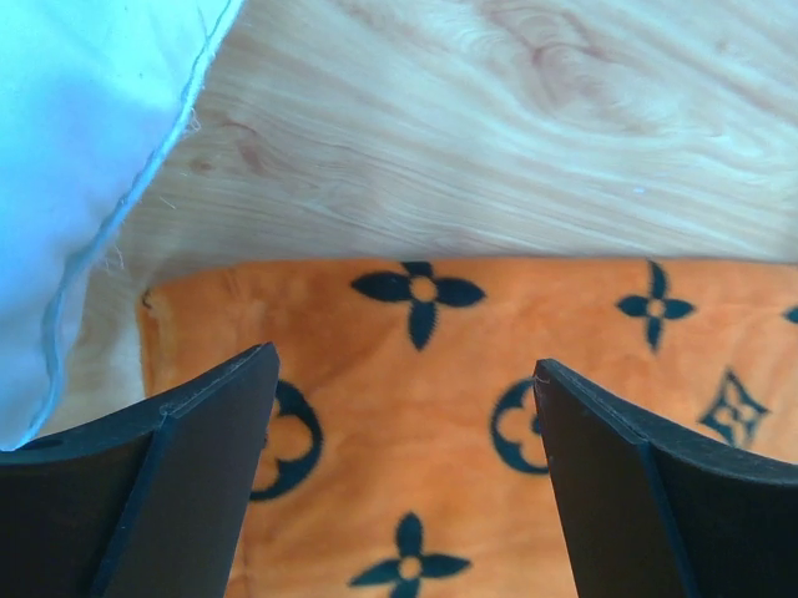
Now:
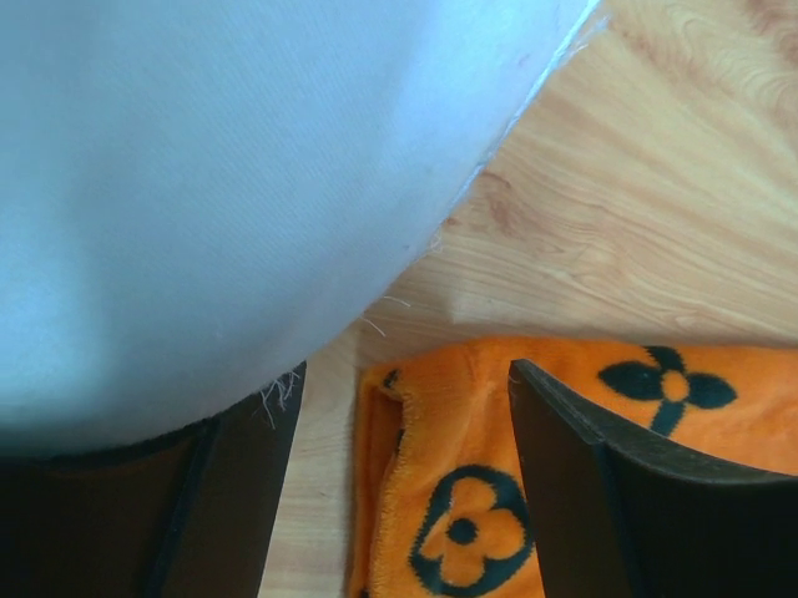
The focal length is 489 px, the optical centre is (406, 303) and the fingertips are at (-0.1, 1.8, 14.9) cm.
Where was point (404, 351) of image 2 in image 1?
[169, 281]
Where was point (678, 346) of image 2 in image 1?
[433, 260]
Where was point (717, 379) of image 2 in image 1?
[464, 281]
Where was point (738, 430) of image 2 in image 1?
[500, 327]
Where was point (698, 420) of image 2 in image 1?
[455, 318]
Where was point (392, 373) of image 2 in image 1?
[149, 298]
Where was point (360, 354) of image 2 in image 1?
[134, 288]
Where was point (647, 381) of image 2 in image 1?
[396, 286]
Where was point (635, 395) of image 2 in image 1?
[387, 298]
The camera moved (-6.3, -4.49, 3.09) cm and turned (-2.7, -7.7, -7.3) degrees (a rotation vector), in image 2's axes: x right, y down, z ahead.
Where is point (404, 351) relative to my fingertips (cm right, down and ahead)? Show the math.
Same point in image 1: (169, 281)
Lens distortion: small
With the camera's turn undone = (169, 281) rotated by (2.7, 7.7, 7.3) degrees = (250, 235)
Shift in x = 250 - 404 = -154 px
Pixels from centre = 250 - 406 = -156 px
Depth = (focal length · move right - pixels from centre · move ahead) / shift = (489 · (-6.3) - (-156) · 3.09) / (-154) = (-3080.7 - (-482.04)) / (-154) = -2598.66 / (-154) = 16.9 cm
Right of the camera = (x - centre x) · depth / focal length = (404 - 406) · 16.9 / 489 = -0.1 cm
Down from the camera = (y - centre y) · depth / focal length = (351 - 303) · 16.9 / 489 = 1.7 cm
From the fingertips = (right, down, depth) - fingertips = (-0.1, 1.7, 16.9) - (-0.1, 1.8, 14.9) = (0.0, -0.1, 2.0) cm
Would closing now pinch that exact spot? maybe
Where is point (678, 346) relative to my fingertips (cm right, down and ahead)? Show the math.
Same point in image 1: (433, 260)
Lens distortion: small
With the camera's turn undone = (433, 260) rotated by (2.7, 7.7, 7.3) degrees = (507, 244)
Shift in x = 507 - 678 = -171 px
Pixels from centre = 507 - 406 = 101 px
Depth = (focal length · move right - pixels from centre · move ahead) / shift = (489 · (-6.3) - 101 · 3.09) / (-171) = (-3080.7 - 312.09) / (-171) = -3392.79 / (-171) = 19.8 cm
Right of the camera ≈ 11.2 cm
Down from the camera ≈ 1.8 cm
From the fingertips = (right, down, depth) - fingertips = (11.2, 1.8, 19.8) - (-0.1, 1.8, 14.9) = (11.3, 0.0, 4.9) cm
Would closing now pinch that exact spot? no
